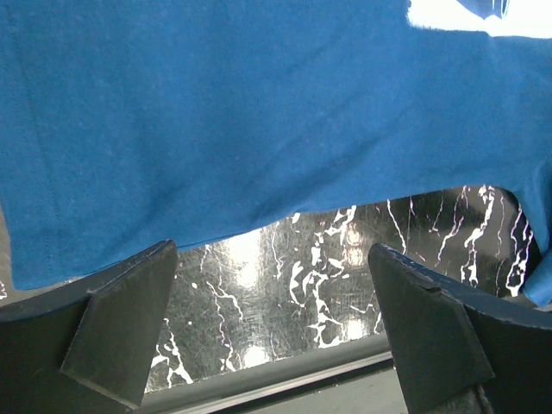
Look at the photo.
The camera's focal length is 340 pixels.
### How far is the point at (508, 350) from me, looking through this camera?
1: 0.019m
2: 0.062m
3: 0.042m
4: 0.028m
2: 0.062m

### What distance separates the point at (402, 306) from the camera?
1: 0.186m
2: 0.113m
2: 0.113m

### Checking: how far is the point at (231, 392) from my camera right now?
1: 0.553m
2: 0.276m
2: 0.276m

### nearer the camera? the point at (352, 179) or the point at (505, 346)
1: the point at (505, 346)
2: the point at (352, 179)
1: the point at (505, 346)

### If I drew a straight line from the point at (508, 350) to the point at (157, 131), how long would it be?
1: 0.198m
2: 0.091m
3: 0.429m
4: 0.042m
1: 0.198m

